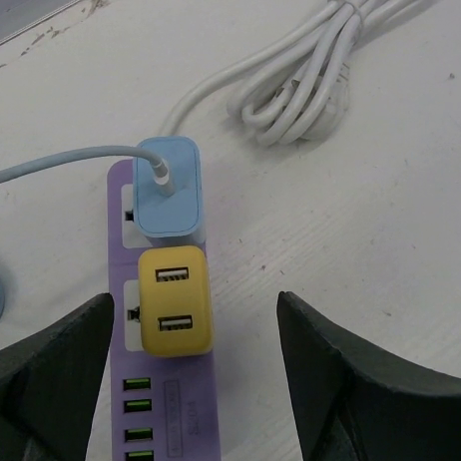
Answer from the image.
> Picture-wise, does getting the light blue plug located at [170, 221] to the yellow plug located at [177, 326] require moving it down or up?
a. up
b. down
b
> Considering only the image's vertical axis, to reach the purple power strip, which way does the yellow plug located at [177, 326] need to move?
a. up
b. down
b
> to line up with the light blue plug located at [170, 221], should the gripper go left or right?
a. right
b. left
b
